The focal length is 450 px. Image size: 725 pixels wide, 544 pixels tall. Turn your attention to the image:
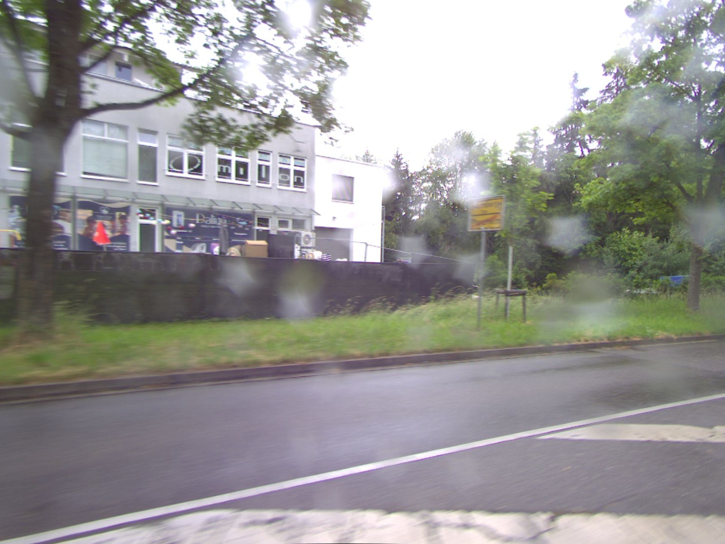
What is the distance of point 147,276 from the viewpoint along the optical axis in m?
11.6

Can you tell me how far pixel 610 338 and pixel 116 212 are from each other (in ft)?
66.6

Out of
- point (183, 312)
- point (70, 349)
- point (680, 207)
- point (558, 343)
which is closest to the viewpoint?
point (70, 349)

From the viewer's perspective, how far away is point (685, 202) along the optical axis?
54.5 ft

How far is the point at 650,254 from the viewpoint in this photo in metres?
49.7

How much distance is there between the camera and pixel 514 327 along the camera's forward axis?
1013cm

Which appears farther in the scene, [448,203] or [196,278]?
[448,203]

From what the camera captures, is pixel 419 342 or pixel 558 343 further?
pixel 558 343

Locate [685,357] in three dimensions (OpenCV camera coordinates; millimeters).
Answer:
(6201, 1575, 8776)

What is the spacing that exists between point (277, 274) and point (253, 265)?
0.80m

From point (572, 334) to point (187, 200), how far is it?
62.5ft

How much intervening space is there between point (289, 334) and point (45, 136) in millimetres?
4793

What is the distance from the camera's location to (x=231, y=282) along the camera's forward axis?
41.9 feet

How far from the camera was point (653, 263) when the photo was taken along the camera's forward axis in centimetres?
5077

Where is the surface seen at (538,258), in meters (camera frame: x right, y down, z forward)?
(21.57, -1.63, 55.45)

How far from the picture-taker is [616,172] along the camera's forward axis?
1479 cm

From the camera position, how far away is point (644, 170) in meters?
15.8

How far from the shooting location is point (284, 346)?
279 inches

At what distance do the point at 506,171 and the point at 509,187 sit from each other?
530 millimetres

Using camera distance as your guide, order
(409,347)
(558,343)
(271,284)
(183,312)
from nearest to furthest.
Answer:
(409,347) → (558,343) → (183,312) → (271,284)

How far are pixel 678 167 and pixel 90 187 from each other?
2340 centimetres

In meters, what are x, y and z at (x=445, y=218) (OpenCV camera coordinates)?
(12.91, -8.05, 70.42)

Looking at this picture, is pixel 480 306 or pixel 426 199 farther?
pixel 426 199
